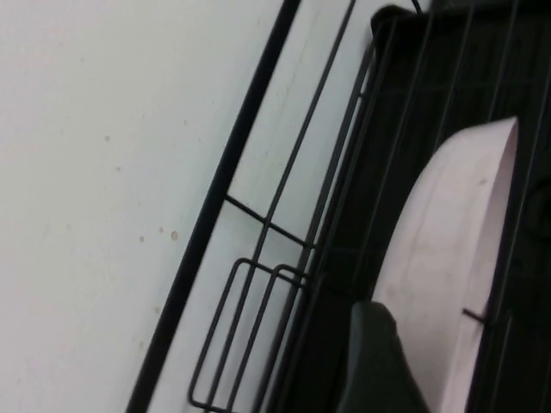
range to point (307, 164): 37.7 cm.
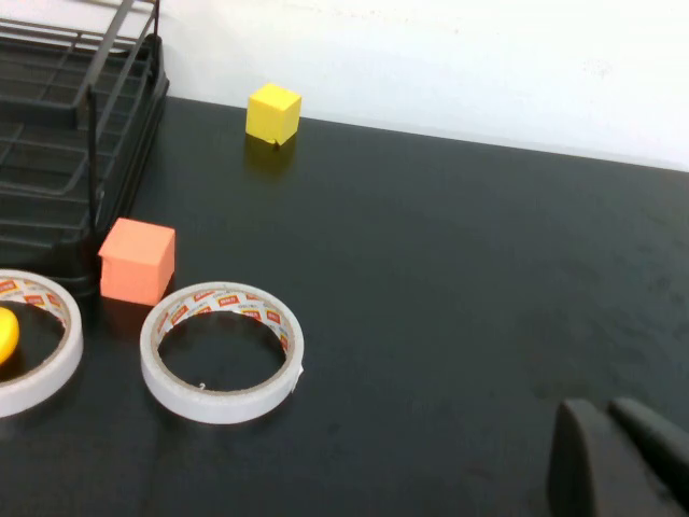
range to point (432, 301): 46.9 cm.
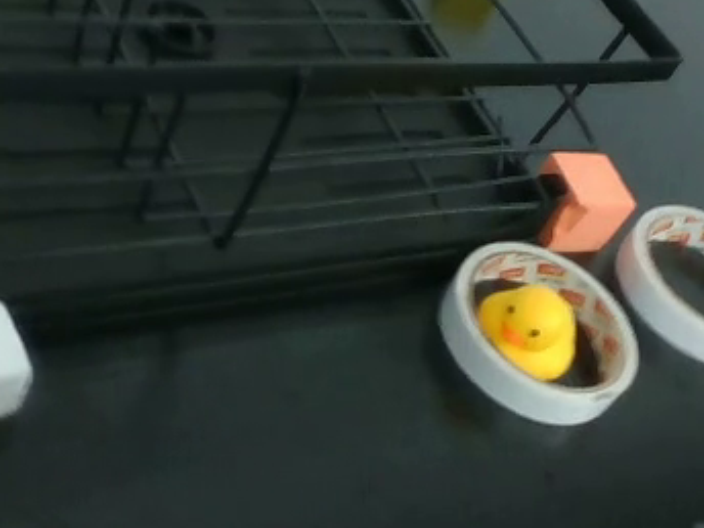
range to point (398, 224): 60.1 cm.
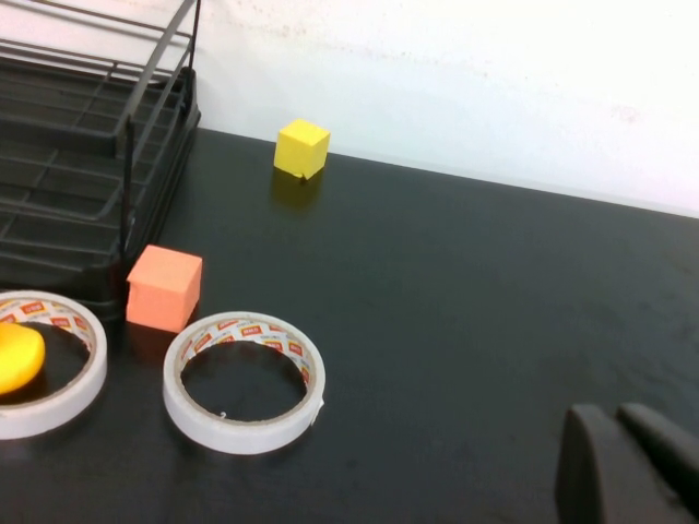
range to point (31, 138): 33.8 cm.
